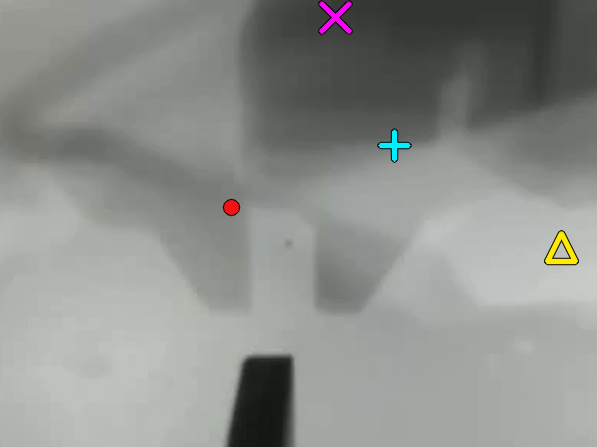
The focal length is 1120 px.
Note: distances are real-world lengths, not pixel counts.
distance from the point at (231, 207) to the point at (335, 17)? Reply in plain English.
The actual distance between the point at (231, 207) and the point at (335, 17) is close to 0.035 meters.
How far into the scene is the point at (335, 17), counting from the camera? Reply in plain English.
The point at (335, 17) sits 0.173 meters from the camera.
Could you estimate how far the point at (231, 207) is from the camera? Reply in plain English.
The range from the camera to the point at (231, 207) is 0.183 meters.
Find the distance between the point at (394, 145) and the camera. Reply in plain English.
From the viewpoint of this photo, the point at (394, 145) is 0.178 meters away.
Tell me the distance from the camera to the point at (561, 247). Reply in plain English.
Looking through the camera, the point at (561, 247) is about 0.181 meters away.
